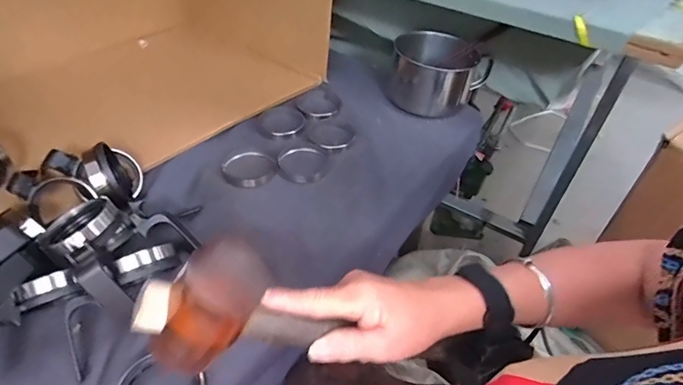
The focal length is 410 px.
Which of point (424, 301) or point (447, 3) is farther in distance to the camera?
point (447, 3)

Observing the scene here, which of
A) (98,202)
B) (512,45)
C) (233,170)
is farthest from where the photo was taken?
(512,45)

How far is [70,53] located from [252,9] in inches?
12.79

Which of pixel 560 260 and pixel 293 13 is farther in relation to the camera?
pixel 293 13

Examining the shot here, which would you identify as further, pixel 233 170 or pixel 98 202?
pixel 233 170

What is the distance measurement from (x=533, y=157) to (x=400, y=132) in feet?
3.156

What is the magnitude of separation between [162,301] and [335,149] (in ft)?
1.228

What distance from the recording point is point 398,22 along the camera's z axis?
71.4 centimetres

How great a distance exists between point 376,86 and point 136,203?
17.18 inches

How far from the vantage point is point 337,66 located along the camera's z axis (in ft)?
2.496

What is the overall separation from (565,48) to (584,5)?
5.29 inches

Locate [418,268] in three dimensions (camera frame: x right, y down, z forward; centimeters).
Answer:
(13.2, 13.0, 70.6)

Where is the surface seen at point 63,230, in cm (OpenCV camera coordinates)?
(-26.3, 3.6, 39.2)

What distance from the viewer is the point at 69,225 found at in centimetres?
40.7

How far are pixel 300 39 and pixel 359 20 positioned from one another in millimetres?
120

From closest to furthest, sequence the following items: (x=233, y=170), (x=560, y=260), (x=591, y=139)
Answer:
(x=560, y=260)
(x=233, y=170)
(x=591, y=139)

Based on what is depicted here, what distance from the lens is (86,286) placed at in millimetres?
357

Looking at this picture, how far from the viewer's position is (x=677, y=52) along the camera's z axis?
0.482 meters

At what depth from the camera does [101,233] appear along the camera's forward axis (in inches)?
15.64

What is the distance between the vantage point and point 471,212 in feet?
3.166

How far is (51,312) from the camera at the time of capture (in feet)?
1.290

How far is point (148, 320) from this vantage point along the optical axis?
0.260 meters

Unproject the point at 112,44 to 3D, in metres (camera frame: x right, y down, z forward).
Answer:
(-0.422, -0.274, 0.765)
